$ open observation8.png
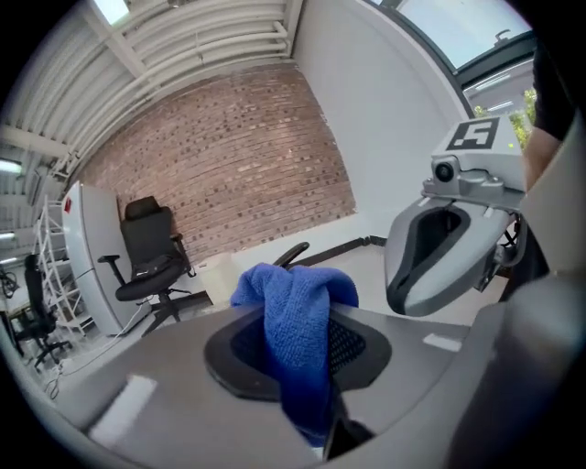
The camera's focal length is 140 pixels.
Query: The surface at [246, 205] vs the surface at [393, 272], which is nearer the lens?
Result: Pretty sure it's the surface at [393, 272].
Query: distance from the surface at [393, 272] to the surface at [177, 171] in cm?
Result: About 170.6 cm, straight-line.
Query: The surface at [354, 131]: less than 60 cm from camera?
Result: Nope.
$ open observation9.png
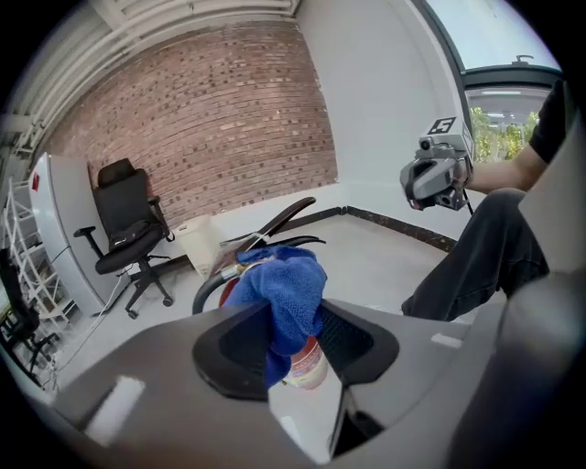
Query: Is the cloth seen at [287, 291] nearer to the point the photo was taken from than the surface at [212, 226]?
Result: Yep.
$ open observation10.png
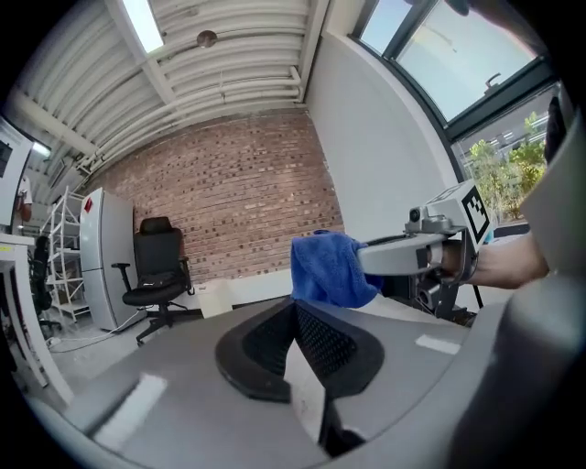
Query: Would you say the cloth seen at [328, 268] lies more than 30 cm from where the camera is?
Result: Nope.
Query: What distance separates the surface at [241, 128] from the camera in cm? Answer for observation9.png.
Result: The camera is 100.2 cm from the surface at [241, 128].
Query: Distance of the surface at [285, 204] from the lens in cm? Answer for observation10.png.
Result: I'd say 149.6 cm.
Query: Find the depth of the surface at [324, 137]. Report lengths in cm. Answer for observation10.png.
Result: I'd estimate 149.4 cm.
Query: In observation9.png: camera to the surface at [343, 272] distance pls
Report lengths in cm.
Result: About 69.6 cm from the camera.
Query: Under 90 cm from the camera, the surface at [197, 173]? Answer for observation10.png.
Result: Nope.
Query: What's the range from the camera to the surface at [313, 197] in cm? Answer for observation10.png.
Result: I'd estimate 154.4 cm.
